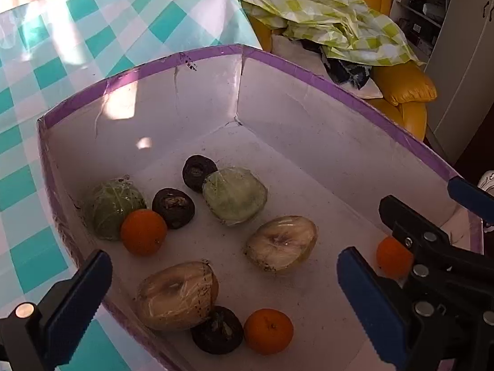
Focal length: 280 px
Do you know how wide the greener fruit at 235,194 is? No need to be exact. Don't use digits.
fifty-seven millimetres
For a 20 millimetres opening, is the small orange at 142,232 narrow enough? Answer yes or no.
no
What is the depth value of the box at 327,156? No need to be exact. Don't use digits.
two hundred ninety-two millimetres
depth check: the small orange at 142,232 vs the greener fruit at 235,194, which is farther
the greener fruit
